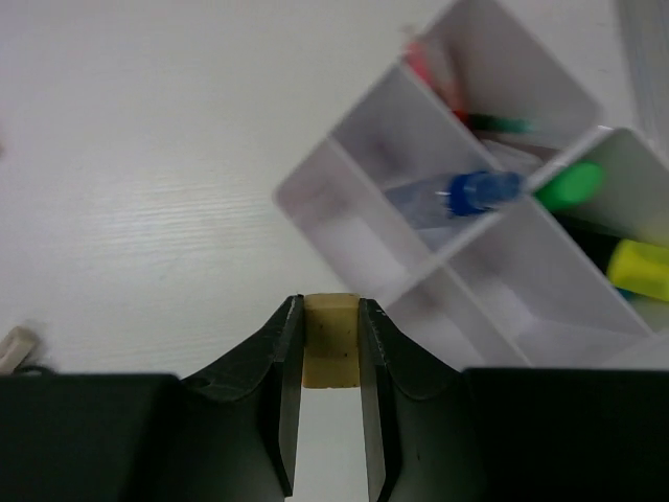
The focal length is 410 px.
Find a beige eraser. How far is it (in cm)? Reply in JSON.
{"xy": [330, 314], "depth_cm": 13.7}
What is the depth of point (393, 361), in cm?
8.7
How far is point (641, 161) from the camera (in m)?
0.192
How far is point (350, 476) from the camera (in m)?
0.296
